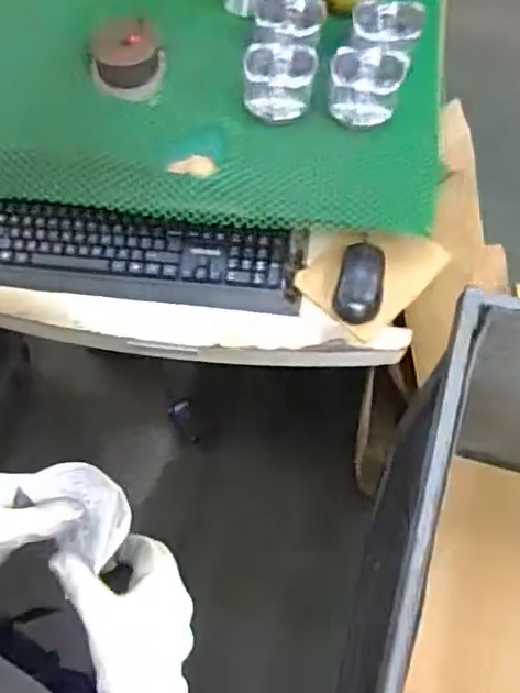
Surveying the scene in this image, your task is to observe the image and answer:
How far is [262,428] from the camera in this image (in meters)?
1.568

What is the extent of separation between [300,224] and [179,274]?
0.178 metres

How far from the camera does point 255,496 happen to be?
1536mm

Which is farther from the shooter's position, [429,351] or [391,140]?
[429,351]

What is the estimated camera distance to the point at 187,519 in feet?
5.013

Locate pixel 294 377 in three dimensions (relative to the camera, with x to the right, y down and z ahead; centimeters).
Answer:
(7.9, 7.9, 155.8)

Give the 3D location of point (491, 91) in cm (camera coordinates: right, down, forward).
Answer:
(61.5, -66.6, 193.5)

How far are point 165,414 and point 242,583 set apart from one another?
0.450 metres

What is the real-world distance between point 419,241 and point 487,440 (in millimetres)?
505

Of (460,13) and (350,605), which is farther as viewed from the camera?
(460,13)

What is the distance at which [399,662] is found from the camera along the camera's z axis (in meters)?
0.707

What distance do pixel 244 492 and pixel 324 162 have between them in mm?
855

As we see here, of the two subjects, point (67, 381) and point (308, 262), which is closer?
point (308, 262)

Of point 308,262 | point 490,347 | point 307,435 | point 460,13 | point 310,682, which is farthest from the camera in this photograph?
point 460,13

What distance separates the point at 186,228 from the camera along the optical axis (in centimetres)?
94.2

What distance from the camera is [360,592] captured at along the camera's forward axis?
135.6cm

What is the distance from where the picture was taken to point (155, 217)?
91.5 centimetres

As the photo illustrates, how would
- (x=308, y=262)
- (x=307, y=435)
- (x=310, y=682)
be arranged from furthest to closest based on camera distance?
(x=307, y=435), (x=310, y=682), (x=308, y=262)

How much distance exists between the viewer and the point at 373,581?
1.355 metres

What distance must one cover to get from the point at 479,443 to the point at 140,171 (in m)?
0.809

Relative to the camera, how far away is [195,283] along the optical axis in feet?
3.035

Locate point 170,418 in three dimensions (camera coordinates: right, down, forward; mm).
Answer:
(-220, 180, 1590)

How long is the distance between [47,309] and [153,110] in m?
0.310
